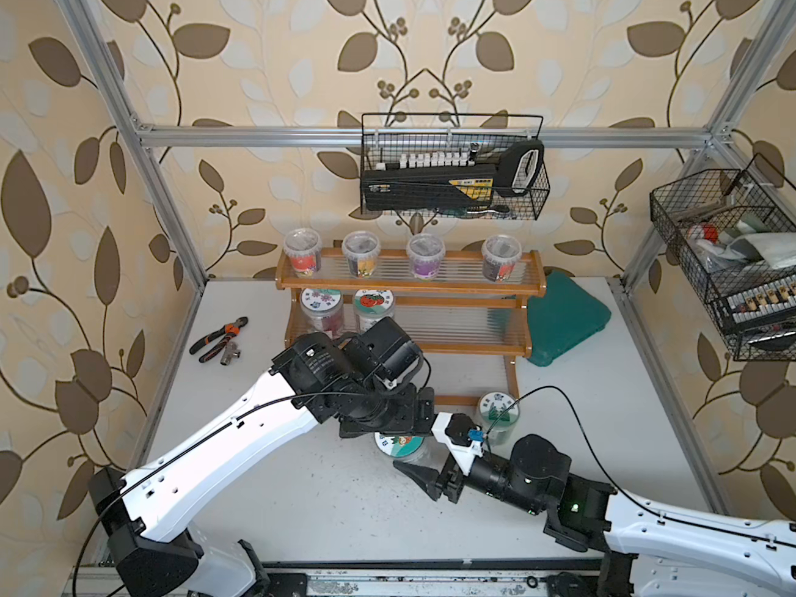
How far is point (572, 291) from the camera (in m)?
1.162
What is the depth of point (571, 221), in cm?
112.5
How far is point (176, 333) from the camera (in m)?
1.171
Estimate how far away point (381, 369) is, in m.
0.511
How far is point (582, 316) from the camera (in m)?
1.106
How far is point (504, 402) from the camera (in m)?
0.898
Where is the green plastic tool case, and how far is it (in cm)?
(561, 317), 76.4 cm
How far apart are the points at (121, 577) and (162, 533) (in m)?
0.051
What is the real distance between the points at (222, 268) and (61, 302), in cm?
50.0
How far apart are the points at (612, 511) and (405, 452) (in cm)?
27.2
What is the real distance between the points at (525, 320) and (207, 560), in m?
0.694
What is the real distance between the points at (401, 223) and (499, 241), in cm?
37.3
